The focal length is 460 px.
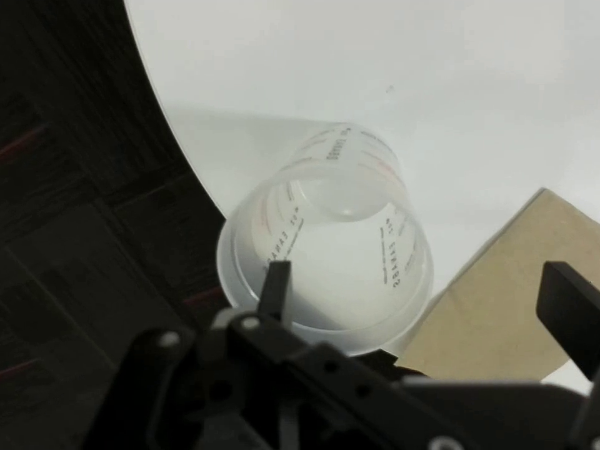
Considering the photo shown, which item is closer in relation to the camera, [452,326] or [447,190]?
[447,190]

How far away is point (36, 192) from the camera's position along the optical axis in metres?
1.280

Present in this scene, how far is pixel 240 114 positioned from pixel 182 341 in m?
0.198

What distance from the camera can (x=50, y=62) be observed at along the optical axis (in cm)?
108.6

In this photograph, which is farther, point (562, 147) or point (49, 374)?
point (49, 374)

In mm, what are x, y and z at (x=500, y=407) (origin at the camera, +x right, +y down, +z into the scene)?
(39, 35, 87)

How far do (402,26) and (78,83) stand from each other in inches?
41.31

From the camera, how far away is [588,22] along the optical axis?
0.226 m

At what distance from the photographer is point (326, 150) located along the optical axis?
21.4cm

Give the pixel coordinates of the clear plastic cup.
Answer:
(330, 244)

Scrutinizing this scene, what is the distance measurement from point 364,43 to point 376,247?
12.1 centimetres

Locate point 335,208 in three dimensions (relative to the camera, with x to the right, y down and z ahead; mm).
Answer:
(24, -11, 301)

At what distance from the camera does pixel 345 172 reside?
18.2 centimetres

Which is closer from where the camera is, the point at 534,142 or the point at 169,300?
the point at 534,142

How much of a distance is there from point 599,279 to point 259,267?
0.751ft

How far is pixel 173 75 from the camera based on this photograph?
28.0 cm

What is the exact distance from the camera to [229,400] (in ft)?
0.375

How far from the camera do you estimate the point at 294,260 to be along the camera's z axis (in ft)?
0.830
